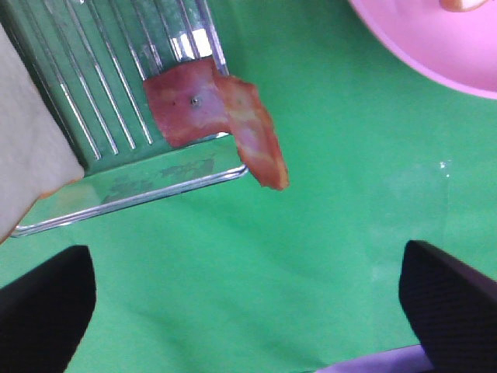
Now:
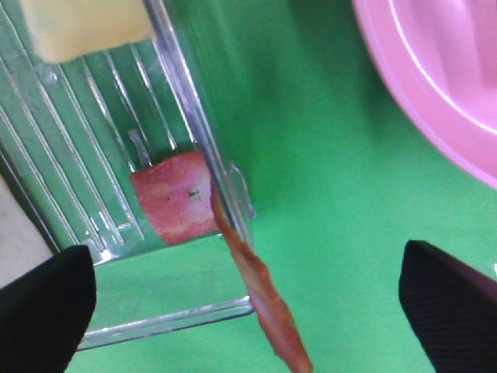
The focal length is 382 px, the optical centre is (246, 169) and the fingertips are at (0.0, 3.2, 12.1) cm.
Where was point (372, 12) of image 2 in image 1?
out of view
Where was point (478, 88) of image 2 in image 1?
[419, 9]
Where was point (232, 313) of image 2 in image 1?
[229, 178]
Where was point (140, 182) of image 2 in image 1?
[150, 87]
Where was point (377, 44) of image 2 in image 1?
out of view
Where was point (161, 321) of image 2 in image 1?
[171, 188]
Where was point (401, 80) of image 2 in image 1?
out of view
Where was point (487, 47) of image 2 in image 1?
out of view
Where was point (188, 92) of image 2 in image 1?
out of view
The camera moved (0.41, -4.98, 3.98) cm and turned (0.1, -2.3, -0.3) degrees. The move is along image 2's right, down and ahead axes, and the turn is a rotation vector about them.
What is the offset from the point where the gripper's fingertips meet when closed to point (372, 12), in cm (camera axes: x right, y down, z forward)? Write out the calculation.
In image 1: out of view, so can't triangulate
Depth by eye ≈ 12.3 cm
Right of the camera = (x − centre x) × depth / focal length = (372 − 246) × 12.3 / 382 = 4.1 cm
Down from the camera = (y − centre y) × depth / focal length = (12 − 169) × 12.3 / 382 = -5.1 cm
Offset = (right, down, depth) − fingertips = (4.1, -5.1, 12.3) − (0.0, 3.2, 12.1) = (4.1, -8.3, 0.2) cm
Would the fingertips close on that exact spot? no
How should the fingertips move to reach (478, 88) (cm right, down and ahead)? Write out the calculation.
In image 1: (419, 9)
Lens distortion: small
Without the rotation = (419, 9) rotated by (-0.1, 2.3, 0.3) degrees = (439, 8)
Parallax in y = 8 − 88 = -80 px
Pixels from centre = 8 − 169 = -161 px
Depth = (focal length × move down − pixels from centre × move ahead) / parallax = (382 × (-4.98) − (-161) × 3.98) / (-80) = (-1902.36 − (-640.78)) / (-80) = -1261.58 / (-80) = 15.8 cm
Right of the camera = (x − centre x) × depth / focal length = (478 − 246) × 15.8 / 382 = 9.6 cm
Down from the camera = (y − centre y) × depth / focal length = (88 − 169) × 15.8 / 382 = -3.4 cm
Offset = (right, down, depth) − fingertips = (9.6, -3.4, 15.8) − (0.0, 3.2, 12.1) = (9.6, -6.6, 3.7) cm
Would the fingertips close on that exact spot? no
